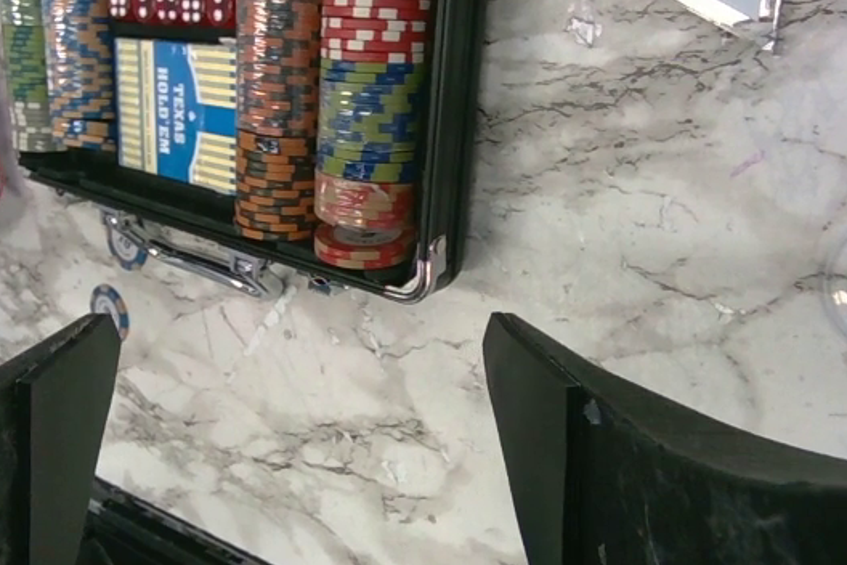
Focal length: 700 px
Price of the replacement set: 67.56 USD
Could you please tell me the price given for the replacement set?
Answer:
The replacement set is priced at 67.56 USD.
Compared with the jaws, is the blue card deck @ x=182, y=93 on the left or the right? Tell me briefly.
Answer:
It's left for the blue card deck @ x=182, y=93.
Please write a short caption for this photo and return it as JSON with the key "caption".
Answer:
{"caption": "An open poker set on a marble-patterned surface, seen past a dark gripper"}
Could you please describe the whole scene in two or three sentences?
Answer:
An open black case with metal fittings sits on a white marble-patterned surface, holding stacks of colourful poker chips, a row of red dice and a blue and yellow card pack. A couple of loose chips lie on the surface near the case's handle. Dark gripper fingers reach in from the lower part of the view.
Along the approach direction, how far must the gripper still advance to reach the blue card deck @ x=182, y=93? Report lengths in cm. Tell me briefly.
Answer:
17.8 centimeters.
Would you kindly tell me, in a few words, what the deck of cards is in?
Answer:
The open black case
